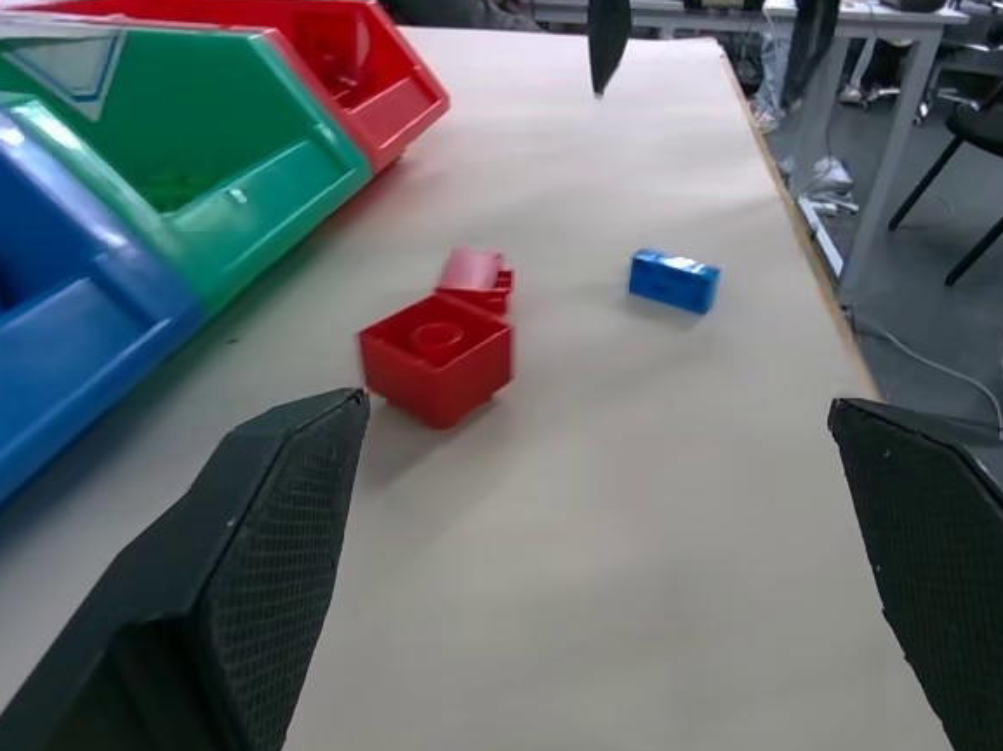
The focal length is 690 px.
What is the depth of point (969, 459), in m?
0.073
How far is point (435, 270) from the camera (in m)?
0.280
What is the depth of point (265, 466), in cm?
7.1
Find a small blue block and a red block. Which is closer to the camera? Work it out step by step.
Small blue block: at (678, 282), depth ≈ 25.6 cm
Red block: at (438, 357), depth ≈ 19.5 cm
Compare the depths: 19.5 < 25.6
Closer to the camera: red block
